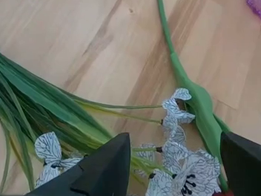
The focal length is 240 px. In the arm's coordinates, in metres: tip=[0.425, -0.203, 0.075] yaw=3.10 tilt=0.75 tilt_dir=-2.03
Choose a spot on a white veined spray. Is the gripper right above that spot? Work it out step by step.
White veined spray: at (179, 179)
Where the gripper would land: (130, 159)
Offset right in the picture ≈ 0.026 m
Offset up in the picture ≈ -0.014 m
Picture right, in the arm's axes = (cos(yaw), sin(yaw)) = (cos(3.10), sin(3.10)) = (-0.999, 0.042)
Picture up, in the arm's axes = (-sin(yaw), cos(yaw)) = (-0.042, -0.999)
Move = offset right * picture right + offset up * picture up = 0.026 * (-0.999, 0.042) + (-0.014) * (-0.042, -0.999) = (-0.025, 0.015) m
New position = tip + move = (0.425, -0.203) + (-0.025, 0.015) = (0.400, -0.188) m
Distance to move = sqrt((-0.025)^2 + 0.015^2) = 0.029 m
Lined up (within 0.02 m)? 0.029 >= 0.02, so no
